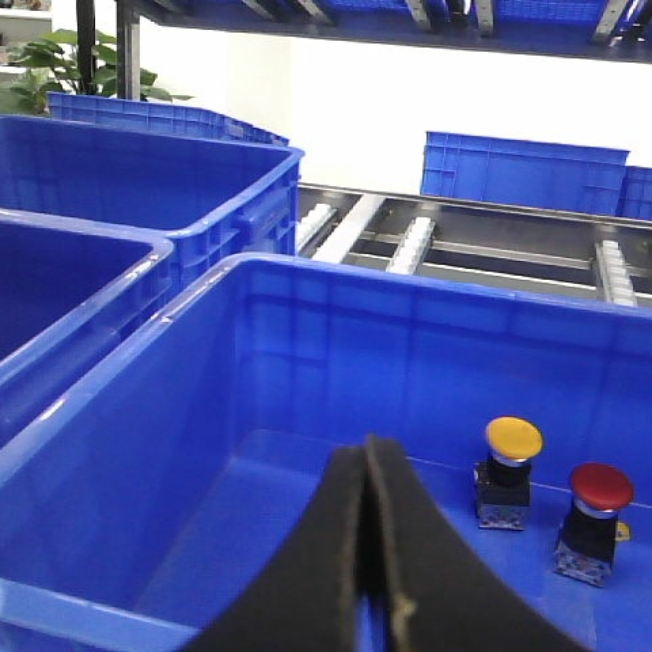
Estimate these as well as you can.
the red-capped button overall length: 8 cm
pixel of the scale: can't see any scale
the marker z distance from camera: not found
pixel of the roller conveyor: (520, 250)
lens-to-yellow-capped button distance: 43 cm
